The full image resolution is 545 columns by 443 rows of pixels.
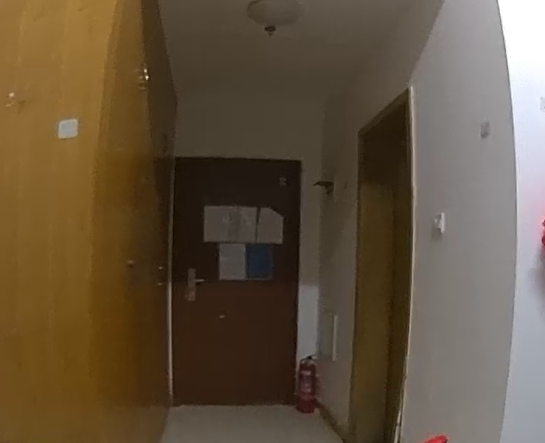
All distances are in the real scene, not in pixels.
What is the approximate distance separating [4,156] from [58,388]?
0.732 m

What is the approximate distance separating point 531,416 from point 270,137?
3.170 metres

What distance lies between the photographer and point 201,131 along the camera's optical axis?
13.170 ft

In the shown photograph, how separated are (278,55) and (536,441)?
2787 millimetres

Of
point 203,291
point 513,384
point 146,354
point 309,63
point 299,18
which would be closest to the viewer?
point 513,384

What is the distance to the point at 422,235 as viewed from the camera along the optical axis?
2103 millimetres

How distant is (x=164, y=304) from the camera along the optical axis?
3522 millimetres

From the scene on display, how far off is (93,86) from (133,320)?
111.7 centimetres

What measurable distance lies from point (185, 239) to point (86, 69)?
2.595 meters

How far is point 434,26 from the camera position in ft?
6.624

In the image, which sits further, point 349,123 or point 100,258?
point 349,123

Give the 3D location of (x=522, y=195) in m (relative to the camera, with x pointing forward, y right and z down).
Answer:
(1.404, 0.790, -0.130)

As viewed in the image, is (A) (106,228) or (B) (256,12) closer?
(A) (106,228)

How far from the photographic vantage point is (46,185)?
4.339 ft

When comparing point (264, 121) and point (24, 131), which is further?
point (264, 121)

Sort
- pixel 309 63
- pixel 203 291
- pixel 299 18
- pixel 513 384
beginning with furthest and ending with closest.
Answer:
pixel 203 291 > pixel 309 63 > pixel 299 18 > pixel 513 384

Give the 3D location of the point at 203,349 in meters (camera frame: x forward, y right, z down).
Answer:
(3.798, -0.571, 1.036)

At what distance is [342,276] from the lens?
328.6cm

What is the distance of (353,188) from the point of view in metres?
3.113

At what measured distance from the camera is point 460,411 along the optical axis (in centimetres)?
158.6

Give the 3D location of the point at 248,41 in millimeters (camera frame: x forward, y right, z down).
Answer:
(2999, -152, -1195)

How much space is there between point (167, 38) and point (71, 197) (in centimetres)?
193.3

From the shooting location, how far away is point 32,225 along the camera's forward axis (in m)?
1.304
